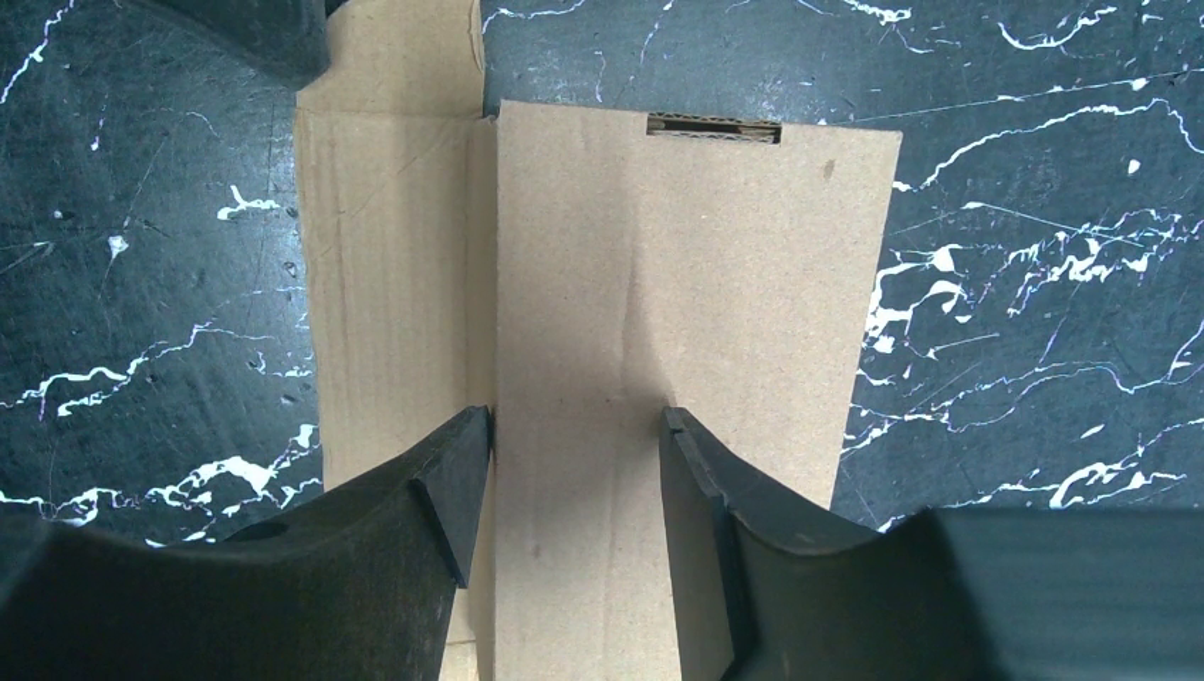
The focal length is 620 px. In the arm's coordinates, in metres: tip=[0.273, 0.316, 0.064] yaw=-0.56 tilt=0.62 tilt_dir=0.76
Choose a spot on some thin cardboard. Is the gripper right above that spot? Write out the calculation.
Thin cardboard: pixel (687, 244)
Where the gripper would land: (570, 419)
Error right in the image ~ 0.026 m
Error up in the image ~ 0.042 m
Image right, in the arm's axes = (cos(yaw), sin(yaw)) = (cos(-0.56), sin(-0.56)) = (0.847, -0.531)
Image up, in the arm's axes = (-sin(yaw), cos(yaw)) = (0.531, 0.847)
Move = error right * image right + error up * image up = 0.026 * (0.847, -0.531) + 0.042 * (0.531, 0.847) = (0.044, 0.022) m
Target = tip + move = (0.273, 0.316) + (0.044, 0.022) = (0.317, 0.338) m
Distance to move = sqrt(0.044**2 + 0.022**2) = 0.049 m
Lined up (within 0.02 m)? 0.049 >= 0.02, so no
